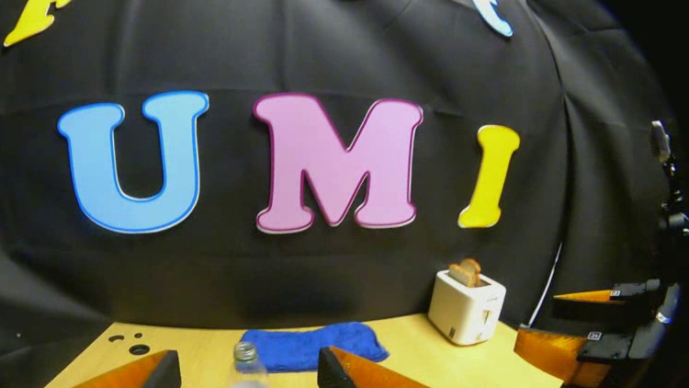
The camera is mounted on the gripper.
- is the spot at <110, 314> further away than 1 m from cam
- no
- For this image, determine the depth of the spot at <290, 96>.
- Estimated at 66.4 cm.
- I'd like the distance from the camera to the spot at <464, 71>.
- Roughly 80.5 cm from the viewpoint.
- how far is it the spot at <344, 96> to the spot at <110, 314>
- 94.9 cm
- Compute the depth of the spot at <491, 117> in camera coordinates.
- Depth: 84.8 cm.
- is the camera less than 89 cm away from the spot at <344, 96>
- yes
